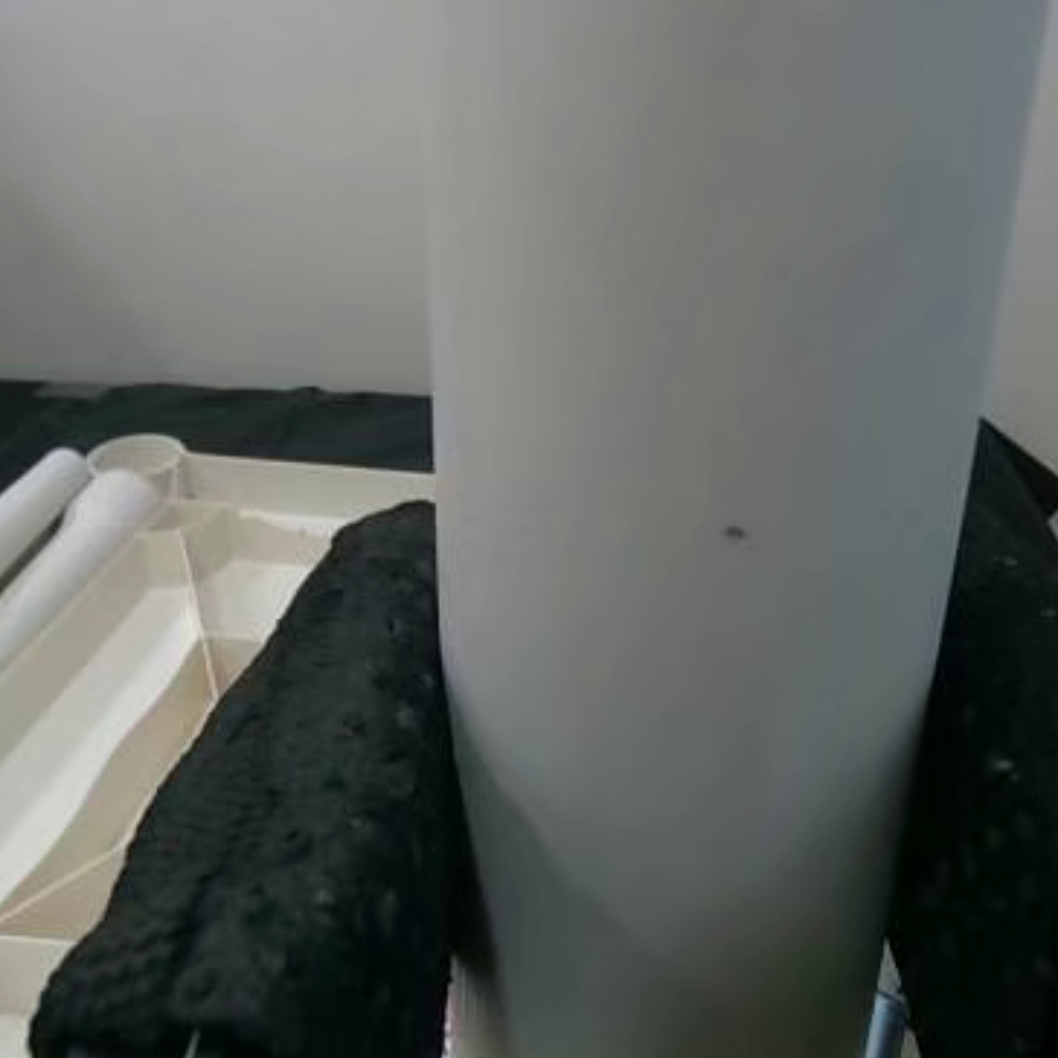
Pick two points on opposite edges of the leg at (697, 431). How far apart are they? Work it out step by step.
Actual size ≈ 2.9 cm
Endpoints: (438, 429), (975, 435)
Size in the image = √((975 − 438)² + (435 − 429)²) = 537 px
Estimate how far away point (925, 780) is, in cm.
6.9
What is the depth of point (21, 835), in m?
0.432
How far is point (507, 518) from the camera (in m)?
0.063
